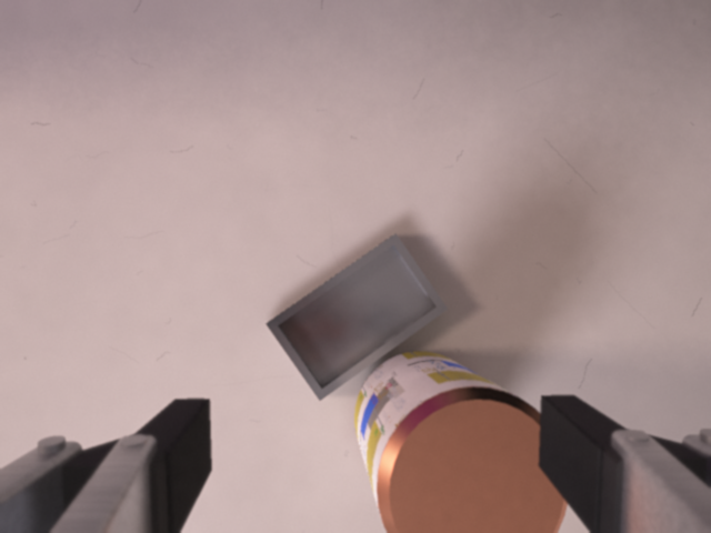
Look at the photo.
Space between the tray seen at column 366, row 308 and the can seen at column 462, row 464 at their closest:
5 millimetres
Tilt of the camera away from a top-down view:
5°
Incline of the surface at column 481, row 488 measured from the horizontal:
0°
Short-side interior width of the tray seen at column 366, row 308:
42 millimetres
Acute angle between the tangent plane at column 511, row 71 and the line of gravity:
90°
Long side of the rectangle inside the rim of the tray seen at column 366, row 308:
77 millimetres
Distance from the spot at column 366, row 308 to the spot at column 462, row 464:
120 millimetres
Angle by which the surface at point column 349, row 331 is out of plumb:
90°
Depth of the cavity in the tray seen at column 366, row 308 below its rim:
8 millimetres
